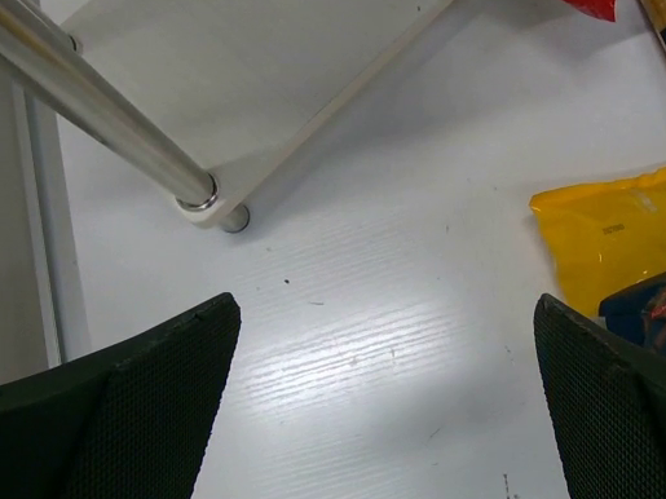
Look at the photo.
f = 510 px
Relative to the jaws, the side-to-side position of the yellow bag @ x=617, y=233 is 14.8 cm right.
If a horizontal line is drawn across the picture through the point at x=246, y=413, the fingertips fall above it.
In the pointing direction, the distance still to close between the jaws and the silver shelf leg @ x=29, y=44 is 8.5 cm.
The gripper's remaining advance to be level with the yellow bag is 13.9 cm.
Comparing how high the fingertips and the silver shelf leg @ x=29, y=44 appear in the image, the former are lower.
